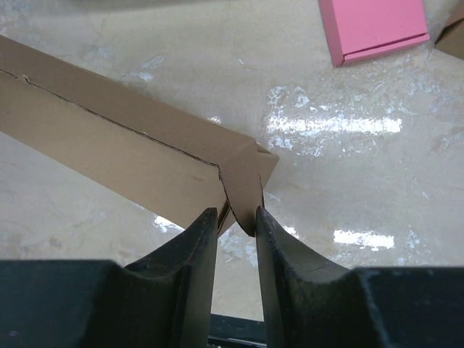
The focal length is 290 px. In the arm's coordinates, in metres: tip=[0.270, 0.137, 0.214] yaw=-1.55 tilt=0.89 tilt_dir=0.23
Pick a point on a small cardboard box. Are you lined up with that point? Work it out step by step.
Small cardboard box: pixel (450, 41)
Where the gripper would land, going straight down: (235, 212)
Offset right in the image ≈ 0.170 m
Offset up in the image ≈ 0.149 m
Image right, in the arm's axes = (cos(yaw), sin(yaw)) = (cos(-1.55), sin(-1.55)) = (0.021, -1.000)
Image up, in the arm's axes = (-sin(yaw), cos(yaw)) = (1.000, 0.021)
Move = offset right × image right + offset up × image up = 0.170 × (0.021, -1.000) + 0.149 × (1.000, 0.021) = (0.153, -0.167) m
Target = tip + move = (0.270, 0.137) + (0.153, -0.167) = (0.423, -0.030) m
Distance to move = √(0.153² + (-0.167)²) = 0.226 m
Lined up (within 0.02 m)? 0.226 ≥ 0.02, so no
